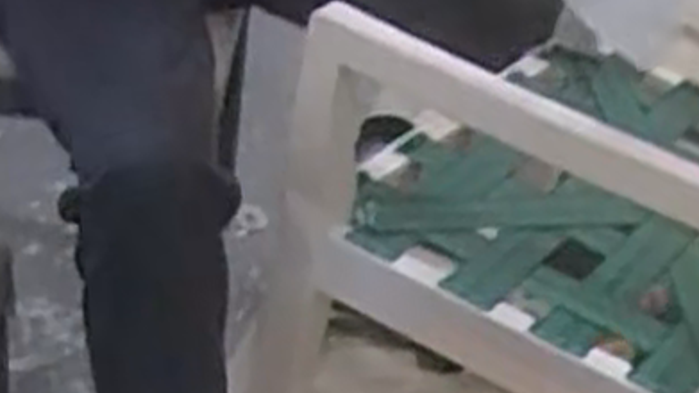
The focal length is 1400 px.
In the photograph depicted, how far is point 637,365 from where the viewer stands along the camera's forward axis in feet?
3.327

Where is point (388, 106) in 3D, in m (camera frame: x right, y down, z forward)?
(0.052, -0.119, 1.850)

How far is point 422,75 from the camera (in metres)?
0.976

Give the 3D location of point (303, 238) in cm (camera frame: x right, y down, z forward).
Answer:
(-3.9, 3.5, 116.3)

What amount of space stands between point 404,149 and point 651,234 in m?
0.222

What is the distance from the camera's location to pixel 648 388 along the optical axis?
3.252 feet

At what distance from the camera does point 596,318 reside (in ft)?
3.475

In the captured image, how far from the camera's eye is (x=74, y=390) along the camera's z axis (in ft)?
5.164

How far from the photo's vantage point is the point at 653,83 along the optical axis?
4.544 ft

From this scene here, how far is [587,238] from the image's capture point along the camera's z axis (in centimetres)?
113.4

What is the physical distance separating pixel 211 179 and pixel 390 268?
6.09 inches

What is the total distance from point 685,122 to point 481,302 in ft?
1.323

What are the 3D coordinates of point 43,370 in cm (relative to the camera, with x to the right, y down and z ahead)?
(-35.0, 20.0, 158.2)

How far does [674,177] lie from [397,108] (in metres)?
1.024

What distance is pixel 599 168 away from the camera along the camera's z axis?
2.904 ft

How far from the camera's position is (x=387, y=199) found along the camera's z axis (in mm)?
1159
